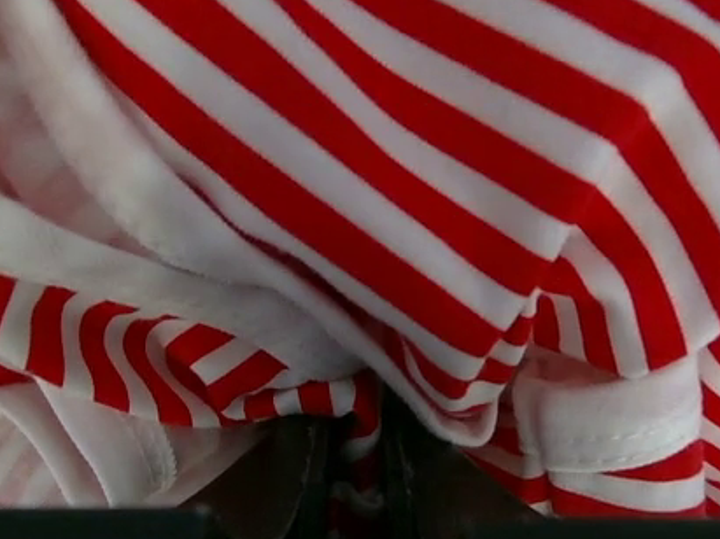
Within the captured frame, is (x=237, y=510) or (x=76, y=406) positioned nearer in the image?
(x=237, y=510)

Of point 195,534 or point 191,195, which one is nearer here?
point 195,534

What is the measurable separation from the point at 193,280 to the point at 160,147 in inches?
0.68

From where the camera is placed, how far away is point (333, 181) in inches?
3.20

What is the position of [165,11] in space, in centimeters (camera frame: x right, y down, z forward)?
(-2.3, -3.0, 8.2)

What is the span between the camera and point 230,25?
0.080 metres

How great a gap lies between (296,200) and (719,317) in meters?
0.055

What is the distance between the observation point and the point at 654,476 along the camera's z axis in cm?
9.0

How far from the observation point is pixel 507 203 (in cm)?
7.8

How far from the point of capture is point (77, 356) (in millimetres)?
94

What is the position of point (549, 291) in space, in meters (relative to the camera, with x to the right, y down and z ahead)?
(0.024, 0.003, 0.085)

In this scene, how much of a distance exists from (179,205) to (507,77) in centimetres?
4.2

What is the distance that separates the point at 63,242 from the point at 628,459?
0.077 metres

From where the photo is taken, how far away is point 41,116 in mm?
87

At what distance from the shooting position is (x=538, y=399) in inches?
3.55

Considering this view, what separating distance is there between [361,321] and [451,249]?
0.052ft

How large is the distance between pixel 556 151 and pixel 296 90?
30mm

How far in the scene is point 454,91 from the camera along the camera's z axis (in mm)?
77

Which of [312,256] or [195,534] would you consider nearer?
[195,534]

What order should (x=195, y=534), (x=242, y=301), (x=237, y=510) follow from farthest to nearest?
1. (x=242, y=301)
2. (x=237, y=510)
3. (x=195, y=534)

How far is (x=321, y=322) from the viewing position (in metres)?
0.087

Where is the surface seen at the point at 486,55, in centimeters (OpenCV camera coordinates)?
(1.4, -2.4, 7.6)

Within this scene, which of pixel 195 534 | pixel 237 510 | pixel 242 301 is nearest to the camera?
pixel 195 534
